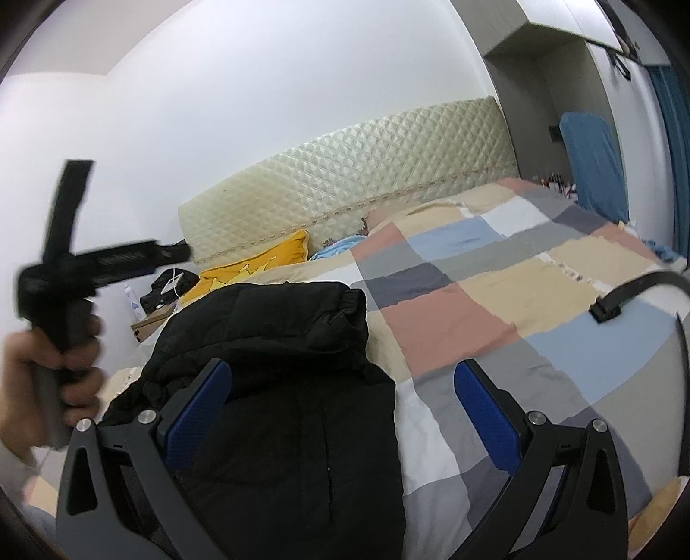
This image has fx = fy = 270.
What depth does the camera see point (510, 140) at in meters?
0.942

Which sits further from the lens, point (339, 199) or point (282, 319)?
point (339, 199)

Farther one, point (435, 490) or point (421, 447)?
point (421, 447)

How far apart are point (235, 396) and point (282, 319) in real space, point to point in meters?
0.142

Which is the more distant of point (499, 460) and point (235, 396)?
point (235, 396)

